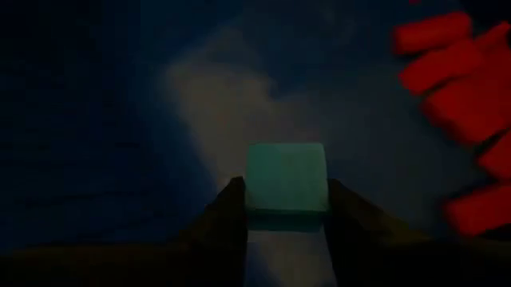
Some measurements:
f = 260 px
- Splitting the picture with one vertical line so the green block located at x=286, y=198 and the red block located at x=428, y=34 land on different sides, which side gets the red block located at x=428, y=34: right or left?
- Right
- Suppose a sound pulse were emitted from the camera. Which would it hit later, the red block located at x=428, y=34 or the green block located at x=286, y=198?
- The red block
- If the green block located at x=286, y=198 is pushed straight away from the red block located at x=428, y=34, which way does the green block located at x=286, y=198 slide in the image, left or right?
- Left
- A rangefinder aimed at the red block located at x=428, y=34 accidentally measured the green block located at x=286, y=198 instead. Is the resulting reading for the red block located at x=428, y=34 too low or too high?
- Too low
- To drag a selection box from the center of the green block located at x=286, y=198 to the center of the red block located at x=428, y=34 in top-origin pixel coordinates, would the y displacement be positive or negative?
- Negative
